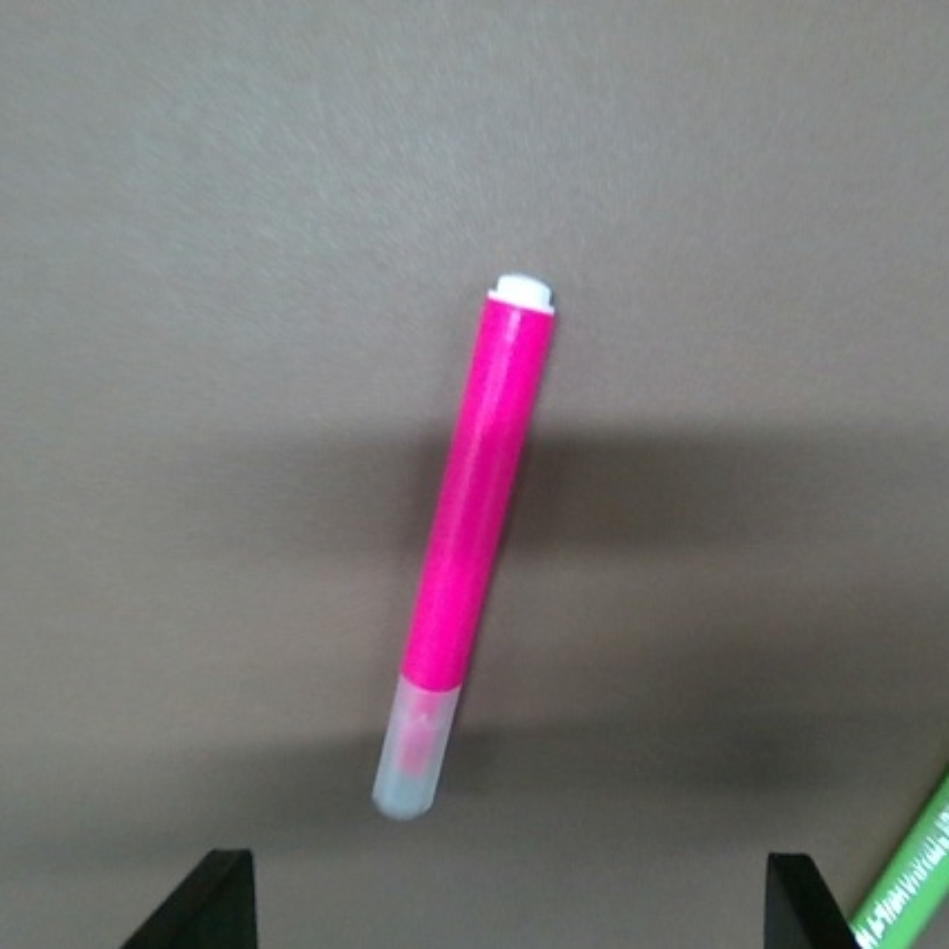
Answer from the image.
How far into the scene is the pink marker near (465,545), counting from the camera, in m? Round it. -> About 0.19m.
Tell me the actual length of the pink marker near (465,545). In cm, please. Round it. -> About 13cm.
